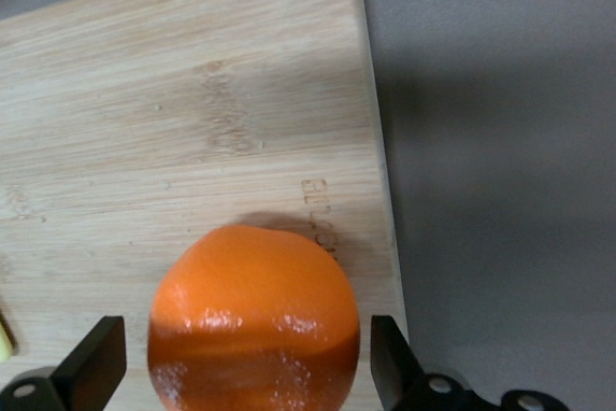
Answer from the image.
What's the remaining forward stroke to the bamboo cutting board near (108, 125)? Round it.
approx. 0.02 m

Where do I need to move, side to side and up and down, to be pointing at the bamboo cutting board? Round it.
left by 0.06 m, then up by 0.08 m

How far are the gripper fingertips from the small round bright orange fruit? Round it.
approx. 0.05 m

